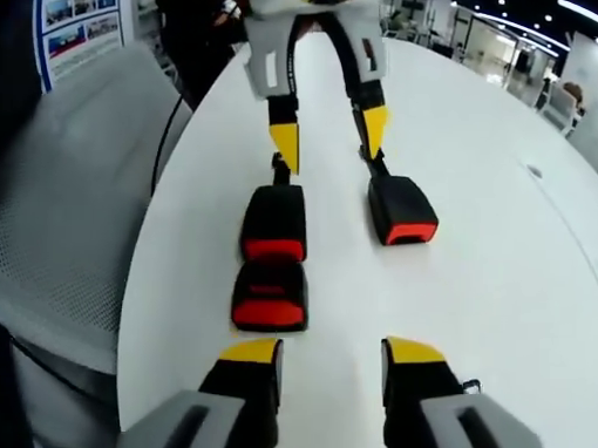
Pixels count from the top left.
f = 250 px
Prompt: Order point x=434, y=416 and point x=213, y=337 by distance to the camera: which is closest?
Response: point x=434, y=416

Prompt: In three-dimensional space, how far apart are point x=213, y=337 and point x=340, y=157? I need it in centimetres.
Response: 23.6 cm

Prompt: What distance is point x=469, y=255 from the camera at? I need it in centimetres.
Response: 19.4 cm

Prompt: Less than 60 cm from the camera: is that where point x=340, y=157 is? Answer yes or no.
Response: yes

